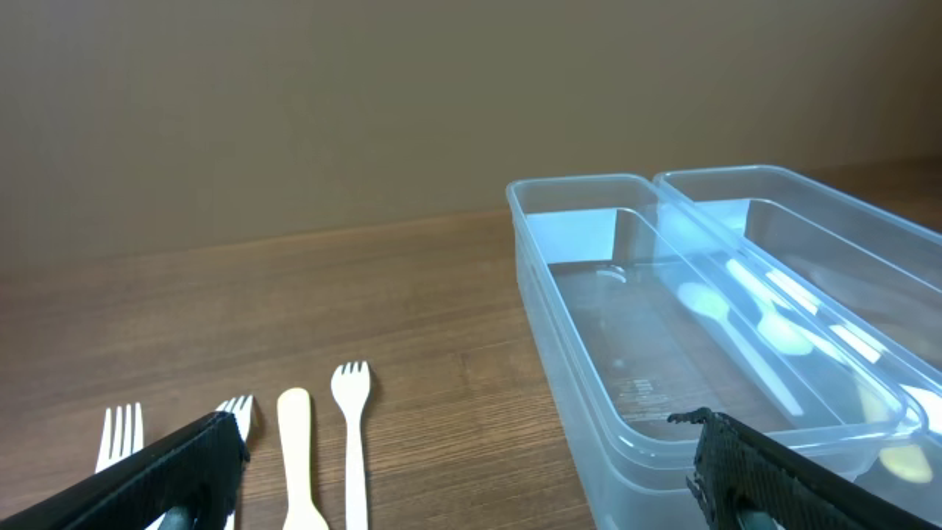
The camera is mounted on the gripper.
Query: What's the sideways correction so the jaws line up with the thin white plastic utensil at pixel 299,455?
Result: About 10.9 centimeters left, I think.
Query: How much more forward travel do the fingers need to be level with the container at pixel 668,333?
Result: 26.0 centimeters.
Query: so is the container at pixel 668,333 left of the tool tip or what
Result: no
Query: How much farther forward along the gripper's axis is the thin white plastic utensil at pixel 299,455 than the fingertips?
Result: That'd be 14.7 centimeters.
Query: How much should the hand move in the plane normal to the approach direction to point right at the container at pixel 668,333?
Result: Move 16.4 centimeters right and 15.2 centimeters down.
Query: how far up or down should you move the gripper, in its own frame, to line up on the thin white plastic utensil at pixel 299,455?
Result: Move the gripper 16.9 centimeters down.
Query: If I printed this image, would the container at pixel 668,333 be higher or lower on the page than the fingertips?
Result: In the image, the container at pixel 668,333 appears higher than the fingertips.
